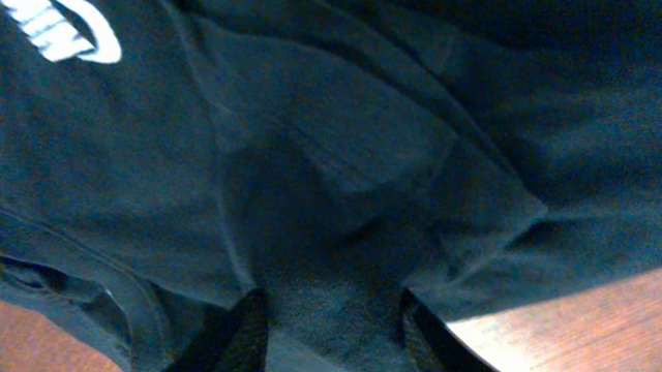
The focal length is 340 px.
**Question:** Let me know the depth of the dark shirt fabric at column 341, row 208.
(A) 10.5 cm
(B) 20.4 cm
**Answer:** (A) 10.5 cm

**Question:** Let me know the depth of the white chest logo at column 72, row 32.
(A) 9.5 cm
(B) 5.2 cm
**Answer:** (A) 9.5 cm

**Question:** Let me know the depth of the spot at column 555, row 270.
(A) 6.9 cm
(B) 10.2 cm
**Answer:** (B) 10.2 cm

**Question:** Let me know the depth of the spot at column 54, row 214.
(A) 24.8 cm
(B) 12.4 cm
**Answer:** (B) 12.4 cm

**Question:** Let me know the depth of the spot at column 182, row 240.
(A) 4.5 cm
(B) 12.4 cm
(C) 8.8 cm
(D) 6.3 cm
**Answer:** (B) 12.4 cm

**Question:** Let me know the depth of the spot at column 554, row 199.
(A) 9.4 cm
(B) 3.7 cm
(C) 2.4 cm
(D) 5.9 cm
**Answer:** (A) 9.4 cm

